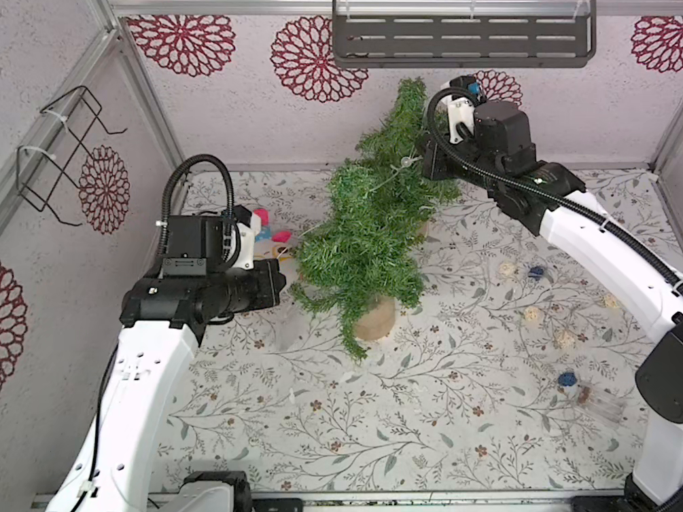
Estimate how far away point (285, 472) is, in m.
0.81
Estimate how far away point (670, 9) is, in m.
0.96
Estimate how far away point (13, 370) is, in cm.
74.2
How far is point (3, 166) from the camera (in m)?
0.72
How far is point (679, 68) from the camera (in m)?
1.08
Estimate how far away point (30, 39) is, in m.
0.78
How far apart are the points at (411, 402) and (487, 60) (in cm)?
63.7
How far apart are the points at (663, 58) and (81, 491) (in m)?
1.18
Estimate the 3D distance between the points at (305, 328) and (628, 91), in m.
0.86
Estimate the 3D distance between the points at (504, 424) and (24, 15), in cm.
99.4
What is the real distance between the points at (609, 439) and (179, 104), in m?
1.09
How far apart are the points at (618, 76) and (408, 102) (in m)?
0.55
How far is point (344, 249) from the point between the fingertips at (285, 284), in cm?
11.8
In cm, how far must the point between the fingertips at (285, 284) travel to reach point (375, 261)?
15.9
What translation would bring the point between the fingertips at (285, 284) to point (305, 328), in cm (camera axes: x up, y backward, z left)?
-11.0, -17.9, 0.2
